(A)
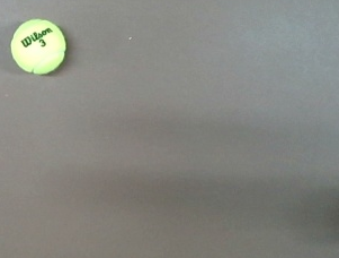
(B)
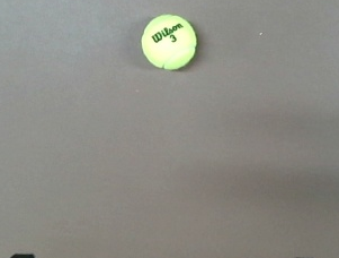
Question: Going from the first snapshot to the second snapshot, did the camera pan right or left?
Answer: Left

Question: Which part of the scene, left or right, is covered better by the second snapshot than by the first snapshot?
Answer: Left

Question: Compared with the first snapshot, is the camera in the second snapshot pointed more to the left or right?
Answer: Left

